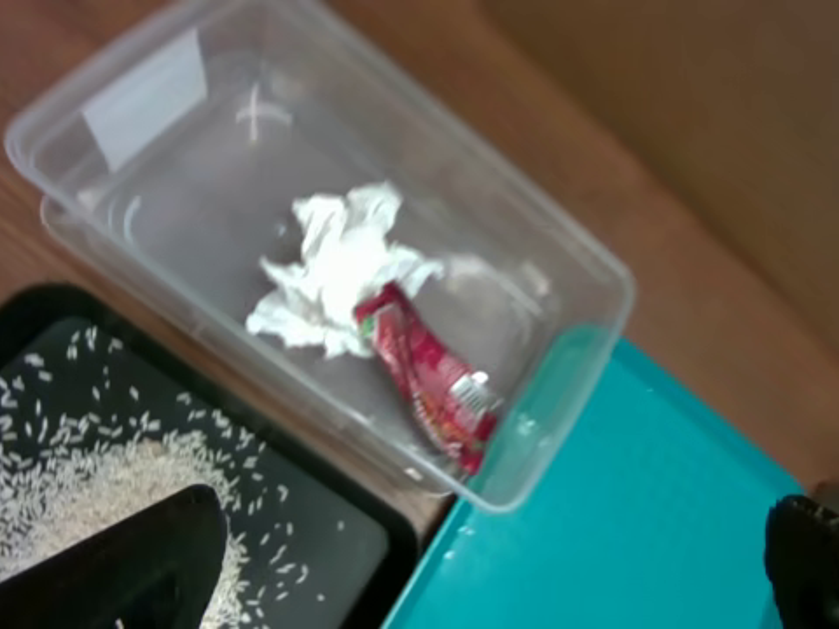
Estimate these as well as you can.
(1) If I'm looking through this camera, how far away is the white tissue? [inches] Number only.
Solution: 14.2
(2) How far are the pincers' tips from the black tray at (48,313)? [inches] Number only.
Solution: 14.1
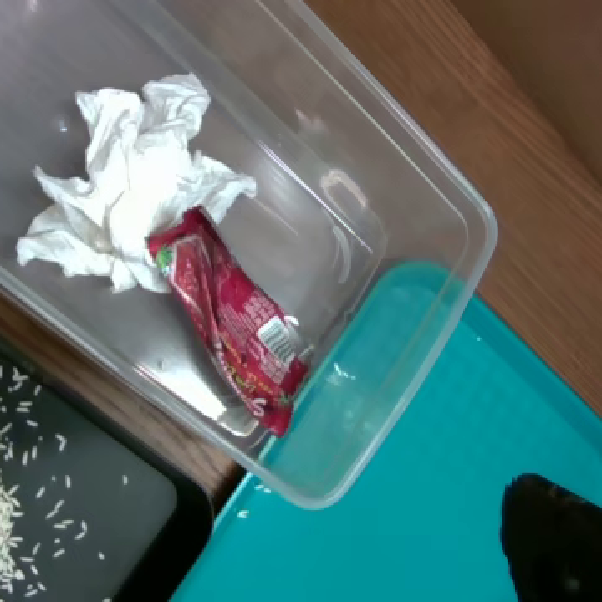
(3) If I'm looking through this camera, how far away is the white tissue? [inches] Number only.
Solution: 10.8
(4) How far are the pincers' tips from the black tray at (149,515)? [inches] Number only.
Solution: 9.7
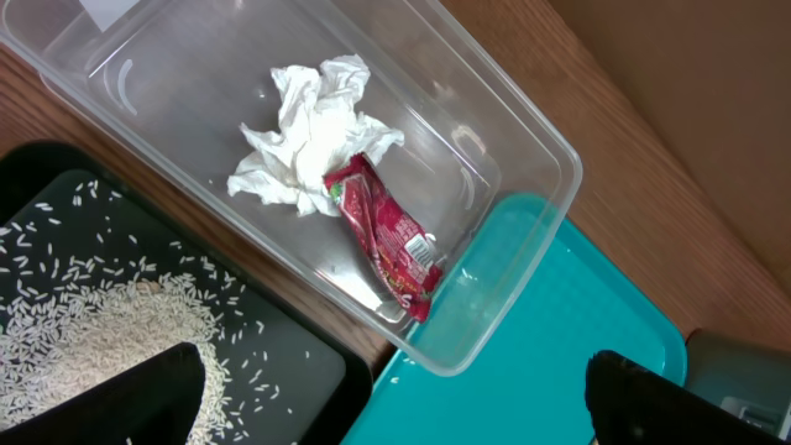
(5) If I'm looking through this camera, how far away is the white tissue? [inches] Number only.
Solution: 10.8
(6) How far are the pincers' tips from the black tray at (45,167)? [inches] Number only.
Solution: 11.5
